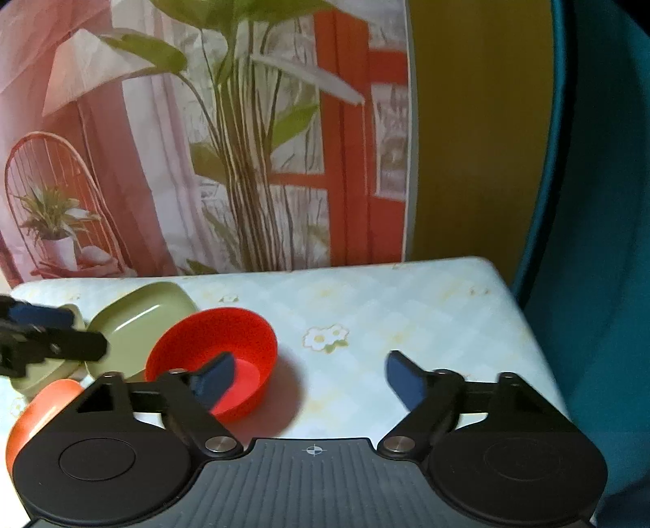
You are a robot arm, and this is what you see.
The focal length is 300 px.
Q: How far does the camera sit from point (214, 265)?
[A] 157 mm
[B] 498 mm
[C] 88 mm
[D] 280 mm
A: [B] 498 mm
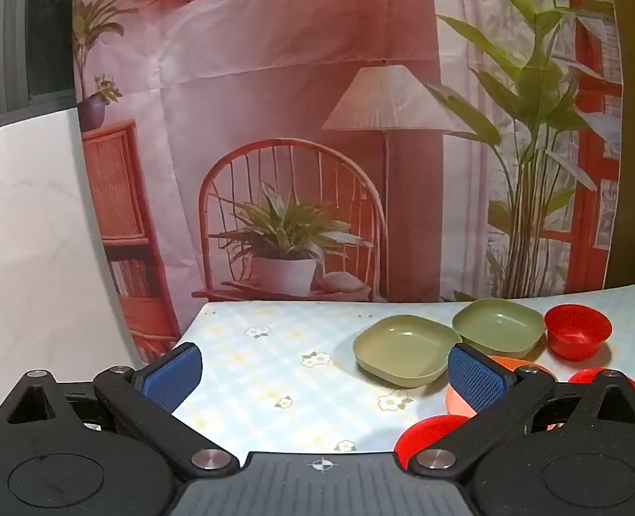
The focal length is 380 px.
Q: How far does the camera sit from point (354, 210)?
[A] 746 mm
[B] 1468 mm
A: [A] 746 mm
